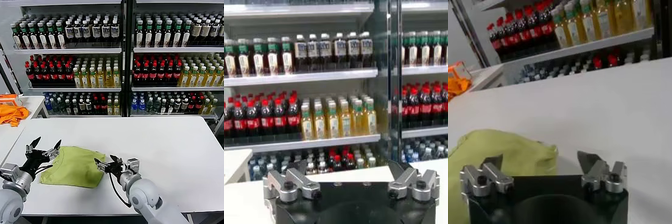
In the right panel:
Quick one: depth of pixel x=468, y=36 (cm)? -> 110.7 centimetres.
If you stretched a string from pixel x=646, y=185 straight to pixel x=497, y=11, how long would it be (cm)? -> 175.1 centimetres.
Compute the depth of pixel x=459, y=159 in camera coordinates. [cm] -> 32.8 centimetres.
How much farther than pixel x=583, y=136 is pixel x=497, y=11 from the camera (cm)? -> 126.8 centimetres.
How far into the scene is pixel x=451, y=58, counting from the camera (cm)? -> 224.2 centimetres.
